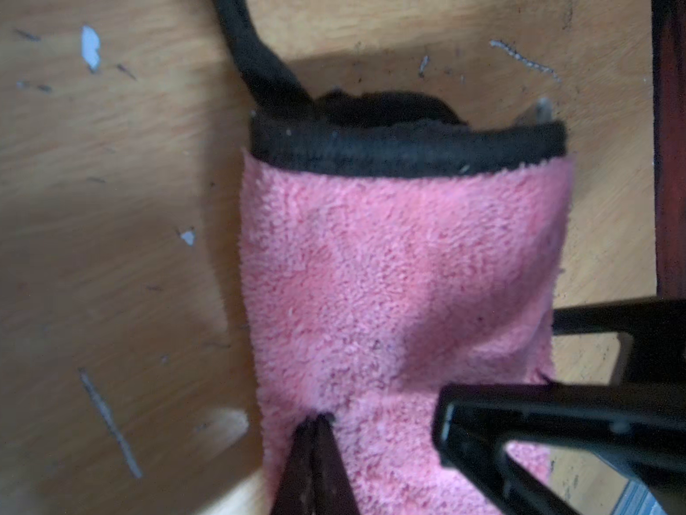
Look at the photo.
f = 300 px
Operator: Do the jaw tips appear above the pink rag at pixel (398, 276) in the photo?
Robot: no
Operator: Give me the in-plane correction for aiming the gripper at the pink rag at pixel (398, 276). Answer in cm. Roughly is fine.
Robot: right by 3, up by 5
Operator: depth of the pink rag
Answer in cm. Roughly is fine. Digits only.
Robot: 8
